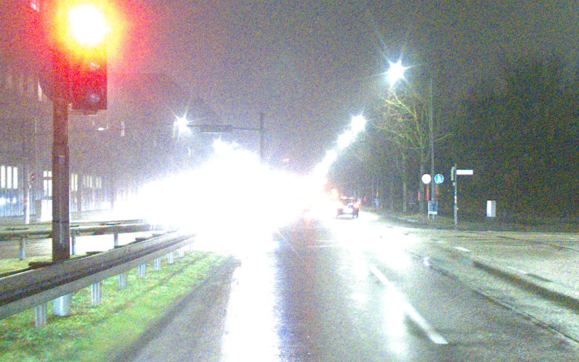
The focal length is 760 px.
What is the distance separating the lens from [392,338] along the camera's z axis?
8.45m

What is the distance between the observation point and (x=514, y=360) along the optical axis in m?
7.34

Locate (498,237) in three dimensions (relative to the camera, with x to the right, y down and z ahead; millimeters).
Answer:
(7859, 2011, 27942)

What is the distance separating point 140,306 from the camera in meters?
9.50

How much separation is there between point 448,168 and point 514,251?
26138 mm

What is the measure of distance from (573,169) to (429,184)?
1323 centimetres

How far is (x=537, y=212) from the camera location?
53.2m

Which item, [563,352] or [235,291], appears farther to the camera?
[235,291]

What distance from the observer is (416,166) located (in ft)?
173

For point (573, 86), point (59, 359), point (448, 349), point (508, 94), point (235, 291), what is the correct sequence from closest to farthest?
1. point (59, 359)
2. point (448, 349)
3. point (235, 291)
4. point (573, 86)
5. point (508, 94)

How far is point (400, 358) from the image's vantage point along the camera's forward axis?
291 inches

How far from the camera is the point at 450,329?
906cm

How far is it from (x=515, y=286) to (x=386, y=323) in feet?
15.6

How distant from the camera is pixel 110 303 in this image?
952cm

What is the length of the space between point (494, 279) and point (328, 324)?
19.3 ft

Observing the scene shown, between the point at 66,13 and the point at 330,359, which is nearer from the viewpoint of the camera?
the point at 330,359

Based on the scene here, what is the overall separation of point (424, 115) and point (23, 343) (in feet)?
176

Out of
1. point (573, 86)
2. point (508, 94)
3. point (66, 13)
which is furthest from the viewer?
point (508, 94)

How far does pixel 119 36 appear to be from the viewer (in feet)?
29.5

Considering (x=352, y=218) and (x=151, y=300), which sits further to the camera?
(x=352, y=218)

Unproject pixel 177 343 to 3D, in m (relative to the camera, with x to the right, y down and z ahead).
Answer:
(-1.21, 1.68, 8.22)

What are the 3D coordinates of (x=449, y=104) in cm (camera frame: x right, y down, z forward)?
(1243, -562, 5834)

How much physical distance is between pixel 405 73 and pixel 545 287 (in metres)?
47.2
